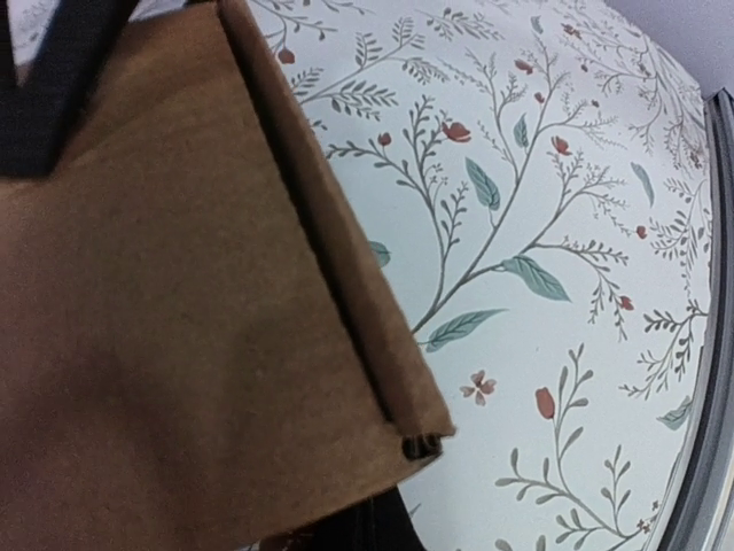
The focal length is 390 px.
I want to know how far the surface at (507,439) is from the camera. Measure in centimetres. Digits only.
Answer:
10.7
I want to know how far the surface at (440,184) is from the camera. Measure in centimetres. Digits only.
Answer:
13.8
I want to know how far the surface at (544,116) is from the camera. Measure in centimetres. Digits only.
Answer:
16.8
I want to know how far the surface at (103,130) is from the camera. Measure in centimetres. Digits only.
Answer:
5.3
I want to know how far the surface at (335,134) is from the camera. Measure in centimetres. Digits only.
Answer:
13.7
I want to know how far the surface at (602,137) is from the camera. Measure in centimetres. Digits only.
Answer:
17.4
